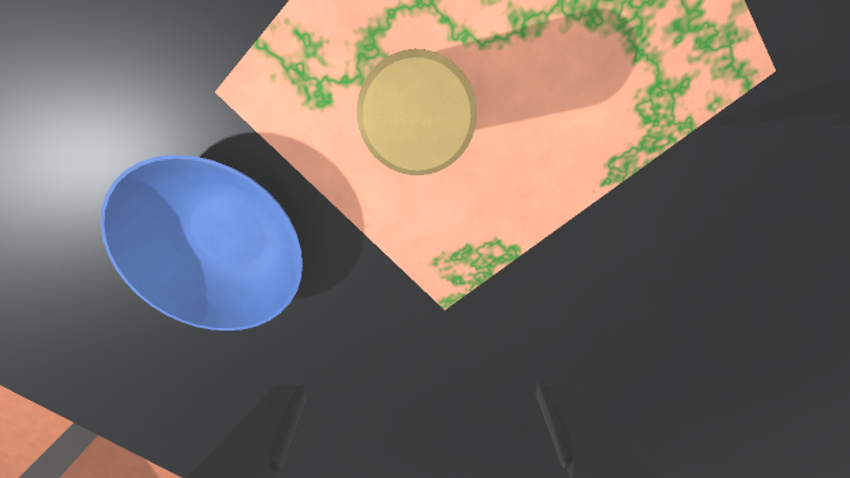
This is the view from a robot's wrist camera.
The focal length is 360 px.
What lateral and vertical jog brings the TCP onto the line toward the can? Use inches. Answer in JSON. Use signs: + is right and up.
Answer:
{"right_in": -0.1, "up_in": 3.0}
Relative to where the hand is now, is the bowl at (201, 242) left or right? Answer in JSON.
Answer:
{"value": "left"}
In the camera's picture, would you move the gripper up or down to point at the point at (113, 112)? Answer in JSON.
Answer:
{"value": "up"}
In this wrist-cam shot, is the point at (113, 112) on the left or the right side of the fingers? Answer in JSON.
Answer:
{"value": "left"}
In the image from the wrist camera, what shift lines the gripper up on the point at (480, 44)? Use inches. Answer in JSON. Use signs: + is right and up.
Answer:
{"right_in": 1.9, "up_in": 4.5}
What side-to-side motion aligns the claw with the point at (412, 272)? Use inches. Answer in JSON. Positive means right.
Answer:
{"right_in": -0.4}
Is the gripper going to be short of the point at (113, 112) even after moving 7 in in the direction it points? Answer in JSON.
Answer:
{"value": true}
